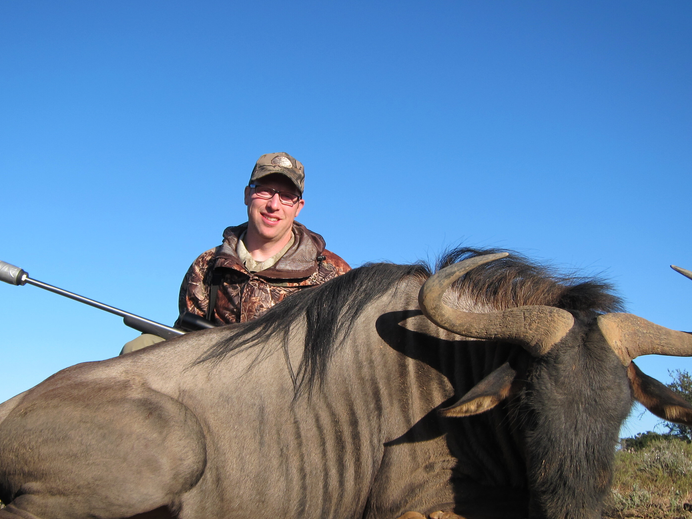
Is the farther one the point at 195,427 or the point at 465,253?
the point at 465,253

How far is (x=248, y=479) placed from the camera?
3977 millimetres

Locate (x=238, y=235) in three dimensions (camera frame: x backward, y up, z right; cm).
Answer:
(-670, 23, -105)

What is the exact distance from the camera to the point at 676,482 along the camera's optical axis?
667 cm

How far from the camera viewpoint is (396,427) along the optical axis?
4137mm

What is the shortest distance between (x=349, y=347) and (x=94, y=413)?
61.4 inches

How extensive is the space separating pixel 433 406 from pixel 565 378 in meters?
0.84

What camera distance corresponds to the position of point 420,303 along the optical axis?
12.9 feet

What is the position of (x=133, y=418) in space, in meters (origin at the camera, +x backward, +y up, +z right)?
(-3.80, -0.89, -1.19)

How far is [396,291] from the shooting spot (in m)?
4.51

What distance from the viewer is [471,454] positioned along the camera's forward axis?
4.13 meters

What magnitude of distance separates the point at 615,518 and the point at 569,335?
8.02 feet

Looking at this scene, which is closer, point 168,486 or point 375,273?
point 168,486

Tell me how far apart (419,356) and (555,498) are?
1.12 meters

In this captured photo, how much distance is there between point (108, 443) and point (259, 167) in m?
3.43

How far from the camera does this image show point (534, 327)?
12.4ft

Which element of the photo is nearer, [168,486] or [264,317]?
[168,486]

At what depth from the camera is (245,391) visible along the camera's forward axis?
4138 mm

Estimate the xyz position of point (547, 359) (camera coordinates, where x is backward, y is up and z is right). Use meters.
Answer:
(-3.73, -0.55, 1.10)

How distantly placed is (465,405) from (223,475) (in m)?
1.47

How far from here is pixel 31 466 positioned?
3795 millimetres
